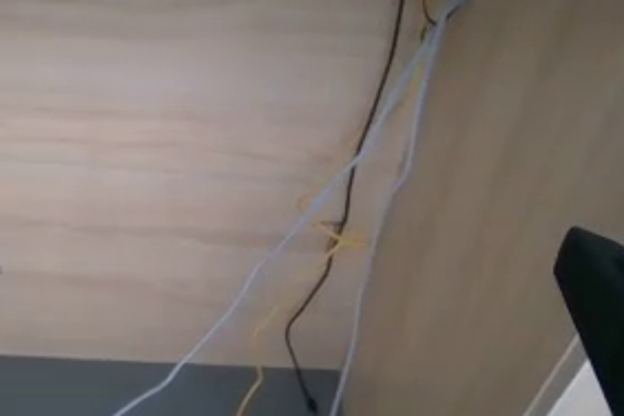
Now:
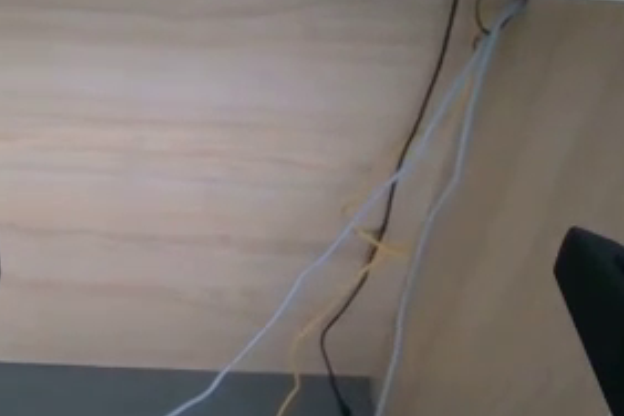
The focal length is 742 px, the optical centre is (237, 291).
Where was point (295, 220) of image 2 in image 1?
[255, 212]
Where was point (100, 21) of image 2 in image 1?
[53, 11]
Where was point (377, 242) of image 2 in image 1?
[337, 234]
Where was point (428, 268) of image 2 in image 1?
[386, 261]
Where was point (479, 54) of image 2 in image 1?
[427, 44]
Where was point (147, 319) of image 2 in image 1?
[113, 311]
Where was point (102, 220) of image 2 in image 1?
[64, 211]
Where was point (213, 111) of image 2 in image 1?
[169, 102]
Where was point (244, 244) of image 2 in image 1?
[206, 236]
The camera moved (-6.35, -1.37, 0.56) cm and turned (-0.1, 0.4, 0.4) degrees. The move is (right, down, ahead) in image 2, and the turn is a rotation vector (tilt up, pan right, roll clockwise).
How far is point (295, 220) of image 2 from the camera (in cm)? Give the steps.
Match in image 1: (255, 212)
Lens distortion: small
With the camera's turn undone = (255, 212) rotated by (0.1, -0.4, -0.4) degrees = (249, 211)
Disparity in x = 249 - 295 = -46 px
Pixels from centre = 249 - 237 = 12 px
Depth = (focal length × move right - pixels from centre × move ahead) / disparity = (742 × (-6.35) - 12 × 0.56) / (-46) = (-4711.7 - 6.72) / (-46) = -4718.42 / (-46) = 102.6 cm
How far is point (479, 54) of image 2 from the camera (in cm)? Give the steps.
Match in image 1: (427, 44)
Lens distortion: small
With the camera's turn undone = (427, 44) rotated by (0.1, -0.4, -0.4) degrees = (420, 42)
Disparity in x = 420 - 479 = -59 px
Pixels from centre = 420 - 237 = 183 px
Depth = (focal length × move right - pixels from centre × move ahead) / disparity = (742 × (-6.35) - 183 × 0.56) / (-59) = (-4711.7 - 102.48) / (-59) = -4814.18 / (-59) = 81.6 cm
